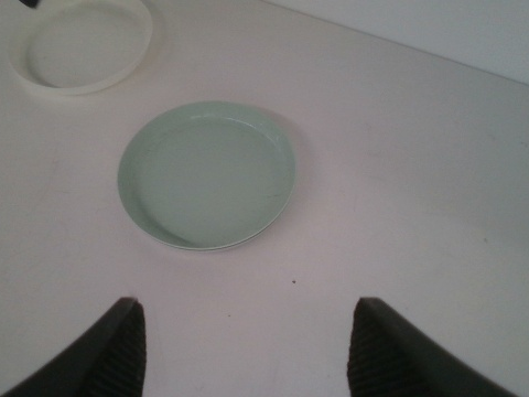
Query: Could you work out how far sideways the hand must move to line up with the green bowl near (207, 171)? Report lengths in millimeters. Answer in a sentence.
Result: To line the gripper up with the green bowl near (207, 171), it needs to move 24 millimeters left.
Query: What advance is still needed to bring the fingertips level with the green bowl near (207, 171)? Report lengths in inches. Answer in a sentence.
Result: The approach depth from the fingertips to the green bowl near (207, 171) is about 16.1 inches.
